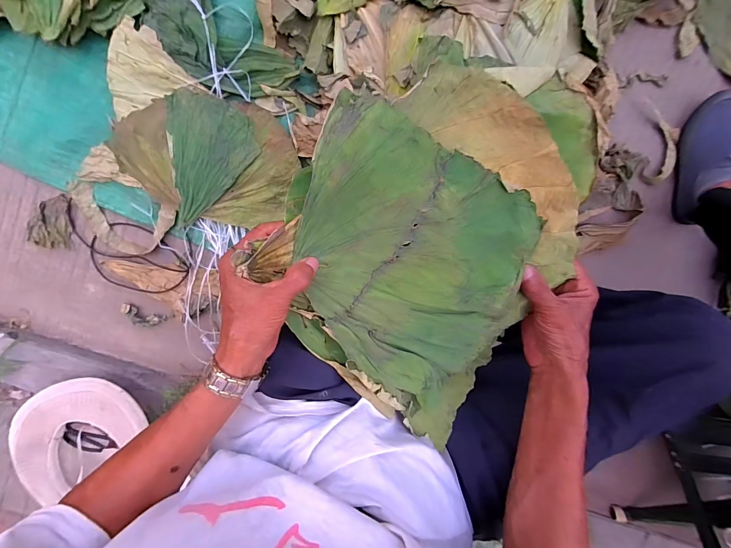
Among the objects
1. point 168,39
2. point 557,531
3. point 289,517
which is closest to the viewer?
point 289,517

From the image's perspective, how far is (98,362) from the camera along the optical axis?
70.5cm

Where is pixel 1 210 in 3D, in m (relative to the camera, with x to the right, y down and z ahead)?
(-0.734, -0.129, 0.660)

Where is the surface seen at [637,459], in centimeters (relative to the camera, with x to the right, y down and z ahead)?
(61.8, 42.2, 74.4)

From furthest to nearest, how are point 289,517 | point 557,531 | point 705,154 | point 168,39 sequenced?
1. point 705,154
2. point 168,39
3. point 557,531
4. point 289,517

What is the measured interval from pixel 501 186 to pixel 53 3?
0.809 metres

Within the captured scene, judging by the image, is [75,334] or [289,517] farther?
[75,334]

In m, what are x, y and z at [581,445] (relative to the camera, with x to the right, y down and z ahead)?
(0.197, 0.157, 0.300)

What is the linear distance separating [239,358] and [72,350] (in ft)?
2.291

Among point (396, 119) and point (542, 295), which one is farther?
point (542, 295)

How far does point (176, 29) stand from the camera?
1.877 ft

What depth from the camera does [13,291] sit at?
686 mm

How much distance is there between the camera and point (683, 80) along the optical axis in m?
0.710

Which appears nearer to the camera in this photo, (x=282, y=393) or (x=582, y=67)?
(x=282, y=393)

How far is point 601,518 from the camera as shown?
814mm

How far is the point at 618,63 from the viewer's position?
702mm

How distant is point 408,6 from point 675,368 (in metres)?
0.673

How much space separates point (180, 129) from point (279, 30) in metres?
0.259

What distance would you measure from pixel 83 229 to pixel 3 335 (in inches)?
10.60

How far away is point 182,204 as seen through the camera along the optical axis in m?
0.658

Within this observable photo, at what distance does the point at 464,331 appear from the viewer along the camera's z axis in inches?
12.99

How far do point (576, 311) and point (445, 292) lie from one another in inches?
4.75

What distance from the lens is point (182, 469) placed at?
27.1 centimetres
